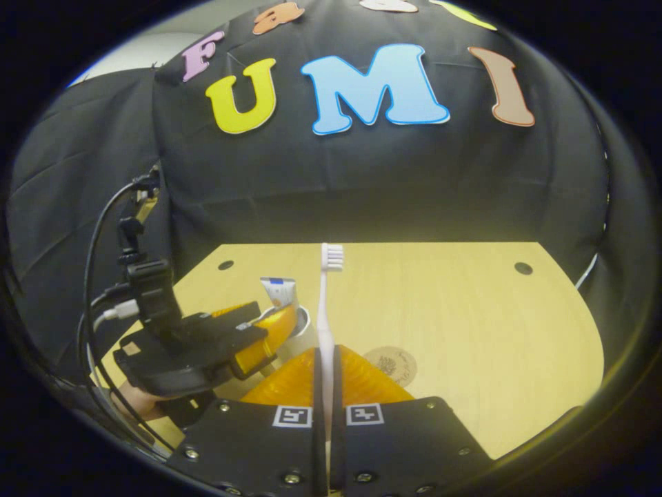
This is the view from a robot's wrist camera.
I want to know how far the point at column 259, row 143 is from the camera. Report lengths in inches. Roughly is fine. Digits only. 22
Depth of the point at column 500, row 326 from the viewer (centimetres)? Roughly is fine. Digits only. 28
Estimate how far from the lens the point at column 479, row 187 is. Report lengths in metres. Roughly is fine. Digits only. 0.46
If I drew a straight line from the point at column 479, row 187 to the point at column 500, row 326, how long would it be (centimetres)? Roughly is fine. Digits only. 39
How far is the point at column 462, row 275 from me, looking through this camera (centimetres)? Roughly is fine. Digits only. 43
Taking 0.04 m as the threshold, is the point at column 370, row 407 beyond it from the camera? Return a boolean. True
